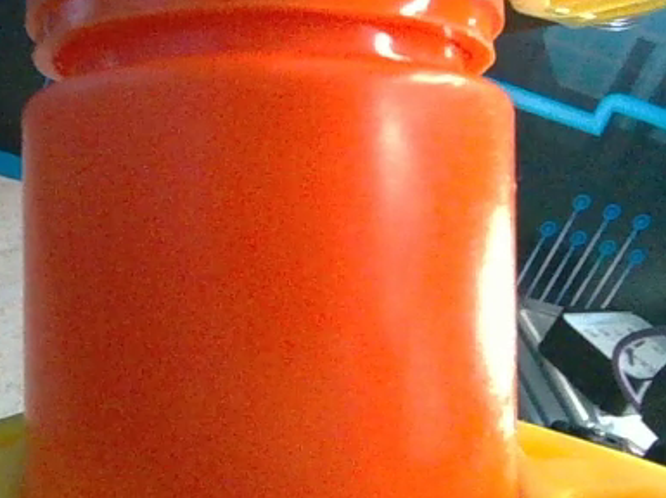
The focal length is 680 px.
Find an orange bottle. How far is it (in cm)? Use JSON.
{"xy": [272, 306], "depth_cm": 5.1}
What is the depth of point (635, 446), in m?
0.528
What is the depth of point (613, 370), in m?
0.575
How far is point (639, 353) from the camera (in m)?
0.641
